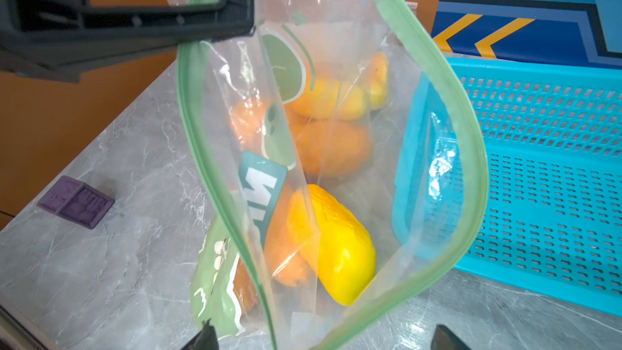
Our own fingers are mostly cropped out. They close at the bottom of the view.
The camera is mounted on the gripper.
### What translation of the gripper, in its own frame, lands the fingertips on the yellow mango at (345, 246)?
right by 0.018 m, down by 0.049 m and forward by 0.124 m

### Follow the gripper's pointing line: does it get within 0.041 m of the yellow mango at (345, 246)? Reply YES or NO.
NO

